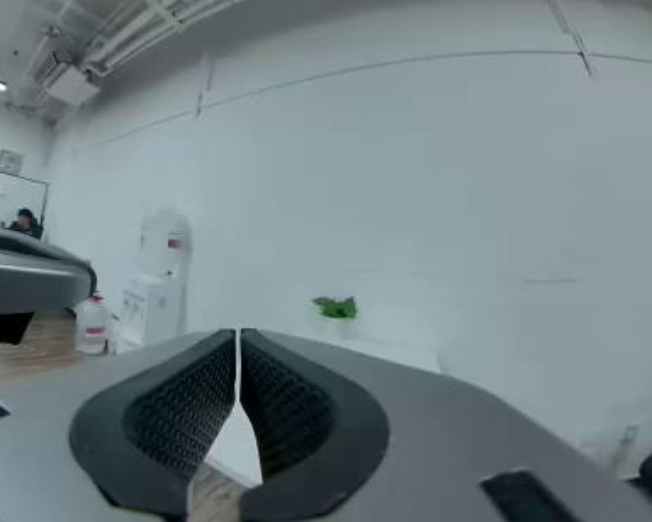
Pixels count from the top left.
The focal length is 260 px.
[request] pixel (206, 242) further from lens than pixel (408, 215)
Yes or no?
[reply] yes
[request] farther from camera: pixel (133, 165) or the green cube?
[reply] not in view
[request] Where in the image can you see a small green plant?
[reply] (337, 310)
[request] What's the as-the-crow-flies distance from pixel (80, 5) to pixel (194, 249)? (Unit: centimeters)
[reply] 273 cm
